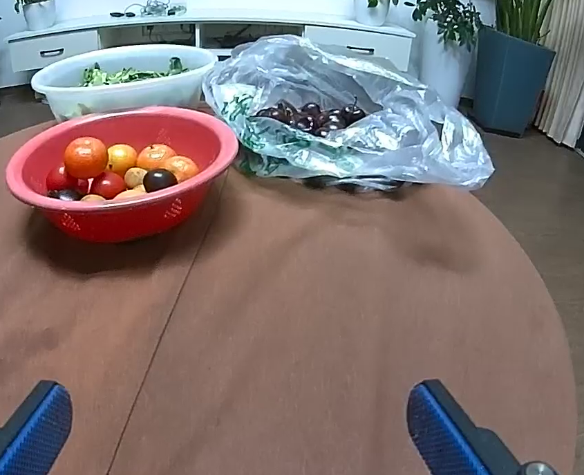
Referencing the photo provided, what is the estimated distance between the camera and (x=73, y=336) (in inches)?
8.95

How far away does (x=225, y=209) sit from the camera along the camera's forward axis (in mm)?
357

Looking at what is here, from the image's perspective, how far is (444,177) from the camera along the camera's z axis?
0.290 metres

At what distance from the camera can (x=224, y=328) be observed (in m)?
0.249

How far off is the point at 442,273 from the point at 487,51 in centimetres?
202.5

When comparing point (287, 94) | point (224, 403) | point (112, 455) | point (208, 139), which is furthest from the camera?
point (287, 94)

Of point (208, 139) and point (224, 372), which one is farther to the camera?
point (208, 139)

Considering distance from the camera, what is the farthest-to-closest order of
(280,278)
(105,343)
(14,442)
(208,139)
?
(208,139) > (280,278) > (105,343) > (14,442)

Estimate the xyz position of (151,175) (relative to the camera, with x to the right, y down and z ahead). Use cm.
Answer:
(-10.8, -4.9, 31.2)

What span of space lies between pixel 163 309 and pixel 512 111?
2199 mm

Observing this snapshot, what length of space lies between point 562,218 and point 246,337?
1657 millimetres

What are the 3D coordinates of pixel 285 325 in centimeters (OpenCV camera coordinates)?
(-0.4, 5.4, 25.6)

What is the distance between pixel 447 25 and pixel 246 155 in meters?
1.835

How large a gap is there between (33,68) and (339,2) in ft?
5.350

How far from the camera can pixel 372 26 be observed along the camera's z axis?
183.5 cm

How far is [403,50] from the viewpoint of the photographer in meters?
1.867

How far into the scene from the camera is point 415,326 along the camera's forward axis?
0.266m

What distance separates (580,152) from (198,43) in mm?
2193

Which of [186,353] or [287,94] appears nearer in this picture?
[186,353]

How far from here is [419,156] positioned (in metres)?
0.301

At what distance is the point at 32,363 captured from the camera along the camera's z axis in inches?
8.08

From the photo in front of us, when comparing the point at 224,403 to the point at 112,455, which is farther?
the point at 224,403

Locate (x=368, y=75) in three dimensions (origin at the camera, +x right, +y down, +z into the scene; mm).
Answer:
(81, -166, 407)
